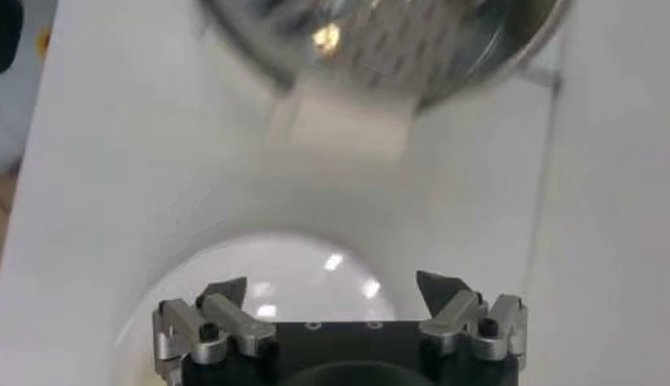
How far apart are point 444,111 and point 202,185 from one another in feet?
0.929

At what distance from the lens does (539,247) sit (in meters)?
0.534

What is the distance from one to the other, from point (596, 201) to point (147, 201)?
1.546ft

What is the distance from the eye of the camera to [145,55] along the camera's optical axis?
15.83 inches

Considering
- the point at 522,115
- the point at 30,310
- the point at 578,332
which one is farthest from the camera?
the point at 522,115

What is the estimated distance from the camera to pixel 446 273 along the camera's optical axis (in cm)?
50.6

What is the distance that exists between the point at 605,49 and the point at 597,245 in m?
0.226

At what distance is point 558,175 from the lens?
1.727 feet

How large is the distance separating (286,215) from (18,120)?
0.716m

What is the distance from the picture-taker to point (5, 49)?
0.795 meters

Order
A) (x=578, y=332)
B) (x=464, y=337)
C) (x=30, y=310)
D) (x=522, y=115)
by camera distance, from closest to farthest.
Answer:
(x=464, y=337)
(x=30, y=310)
(x=578, y=332)
(x=522, y=115)

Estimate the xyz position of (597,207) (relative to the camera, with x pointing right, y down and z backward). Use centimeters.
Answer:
(28.3, 1.6, -47.2)

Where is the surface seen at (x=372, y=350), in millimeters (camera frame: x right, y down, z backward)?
(13, 55, -151)

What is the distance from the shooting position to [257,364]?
14.5 centimetres

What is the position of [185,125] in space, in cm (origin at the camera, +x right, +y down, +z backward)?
(-14.8, -6.7, -41.5)

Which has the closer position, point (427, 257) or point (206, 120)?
point (206, 120)

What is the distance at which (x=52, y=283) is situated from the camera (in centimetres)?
38.5

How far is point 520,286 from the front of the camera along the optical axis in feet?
1.763

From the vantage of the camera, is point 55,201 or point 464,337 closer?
point 464,337

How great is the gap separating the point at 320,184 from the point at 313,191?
0.036 ft

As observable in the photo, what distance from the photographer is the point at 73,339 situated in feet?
1.287

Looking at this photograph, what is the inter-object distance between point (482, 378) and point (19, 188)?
0.416m

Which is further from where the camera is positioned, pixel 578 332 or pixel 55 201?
pixel 578 332
